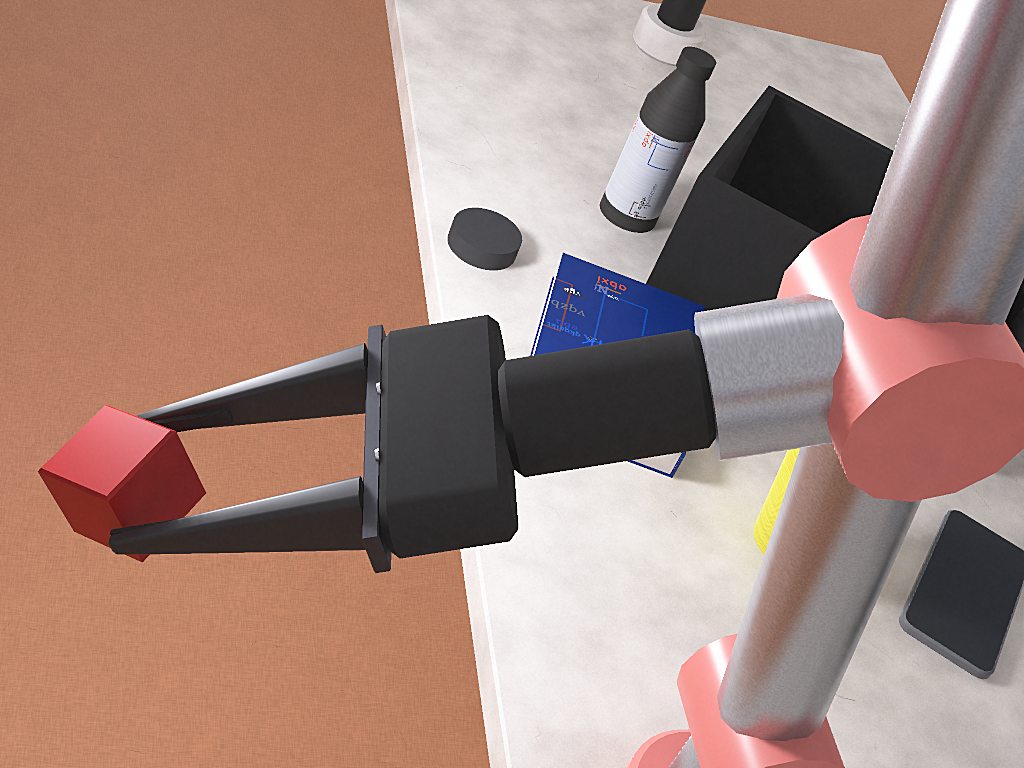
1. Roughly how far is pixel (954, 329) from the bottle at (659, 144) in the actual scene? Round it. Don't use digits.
seventy-three centimetres
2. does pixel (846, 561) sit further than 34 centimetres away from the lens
yes
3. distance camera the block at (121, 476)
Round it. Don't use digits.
forty-nine centimetres
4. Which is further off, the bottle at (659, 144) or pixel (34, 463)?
pixel (34, 463)
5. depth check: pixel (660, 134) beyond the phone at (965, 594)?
yes
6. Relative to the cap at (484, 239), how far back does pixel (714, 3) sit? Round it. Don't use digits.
two hundred three centimetres
